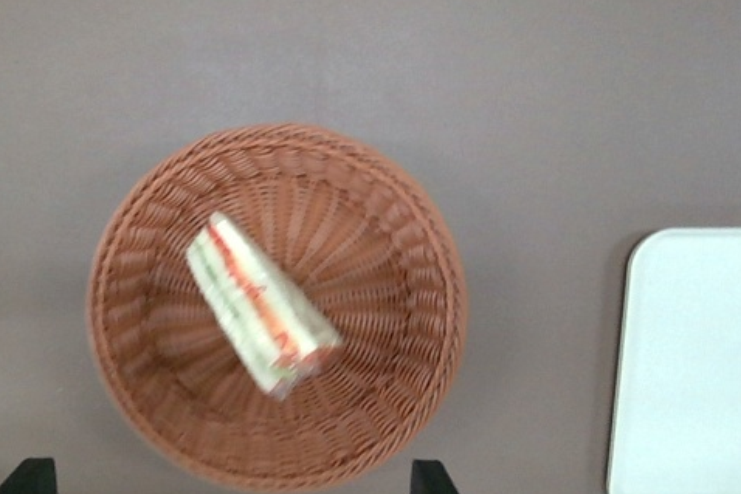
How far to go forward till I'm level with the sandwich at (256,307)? Roughly 255 millimeters ahead of the tips.
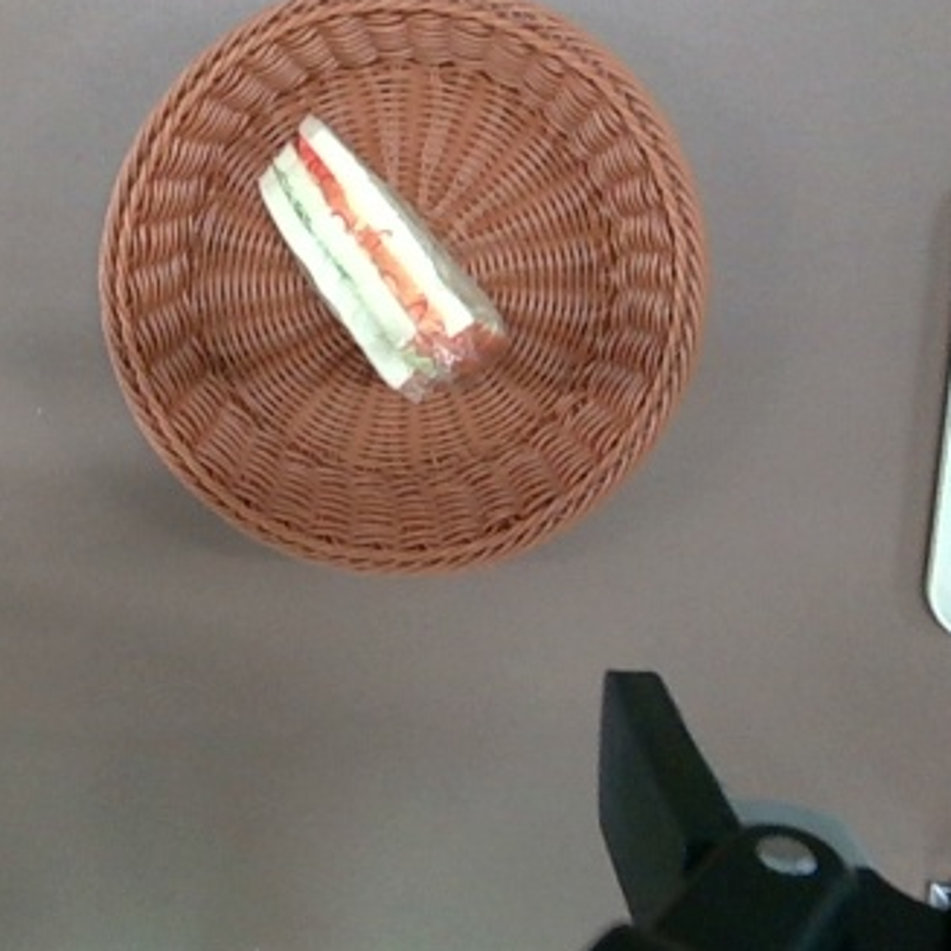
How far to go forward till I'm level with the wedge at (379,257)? Roughly 345 millimeters ahead of the tips.
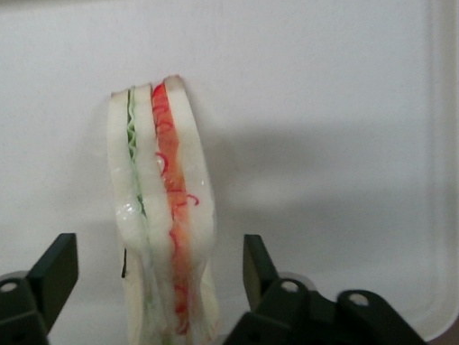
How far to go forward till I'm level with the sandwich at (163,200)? Roughly 8 millimeters ahead of the tips.
